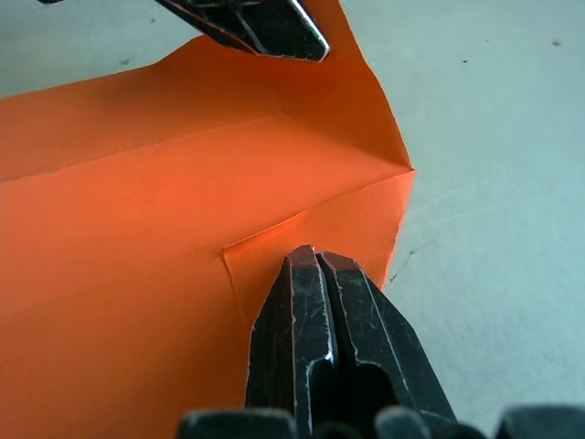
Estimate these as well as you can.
Estimate the camera's range to the point at (111,47). I need it in millimeters. A rough figure will do.
=> 168 millimeters
Estimate the camera's range to the point at (451,248). I need it in millimeters. A rough figure will do.
=> 121 millimeters
Estimate the camera's range to the point at (540,159). I need it in millimeters. A rough figure will do.
=> 142 millimeters
Estimate the camera's range to the point at (196,226). I need it in millimeters. A rough figure will do.
=> 109 millimeters
Estimate the camera's range to the point at (219,123). I need it in millimeters. A rough figure will do.
=> 131 millimeters
